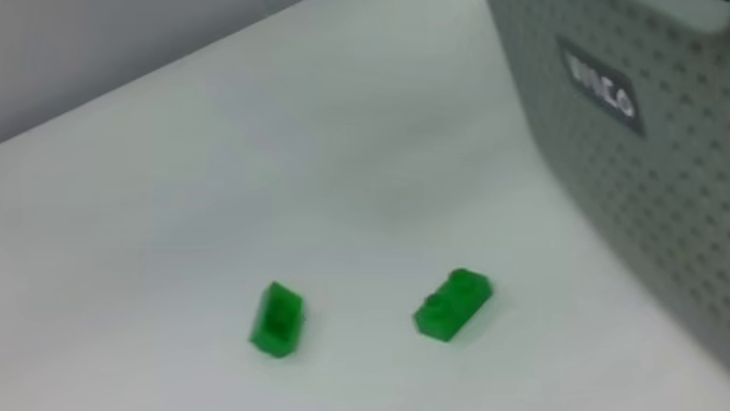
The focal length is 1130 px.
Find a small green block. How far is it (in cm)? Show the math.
Location: (456, 303)
Endpoints: (424, 334), (479, 275)
Apparent size = sqrt((479 - 424)^2 + (334 - 275)^2) = 81 px
Physical size: about 3.3 cm
Depth = focal length * physical size / apparent size = 1130 * 3.3 / 81 = 46.0 cm
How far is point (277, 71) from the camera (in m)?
0.717
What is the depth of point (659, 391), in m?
0.389
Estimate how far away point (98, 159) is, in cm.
70.5
